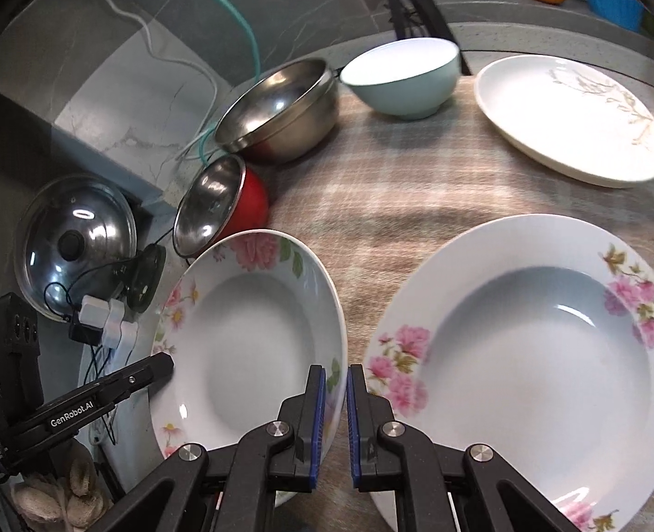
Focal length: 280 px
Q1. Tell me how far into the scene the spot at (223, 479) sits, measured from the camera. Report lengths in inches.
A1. ~2.3 inches

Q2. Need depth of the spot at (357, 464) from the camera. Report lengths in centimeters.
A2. ~6.5 centimeters

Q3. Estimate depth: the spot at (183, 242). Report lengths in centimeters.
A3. ~26.9 centimeters

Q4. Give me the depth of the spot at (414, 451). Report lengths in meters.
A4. ~0.062 meters

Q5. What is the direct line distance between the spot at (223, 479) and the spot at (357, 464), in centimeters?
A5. ~3.8 centimeters

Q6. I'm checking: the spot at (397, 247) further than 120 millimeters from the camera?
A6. yes

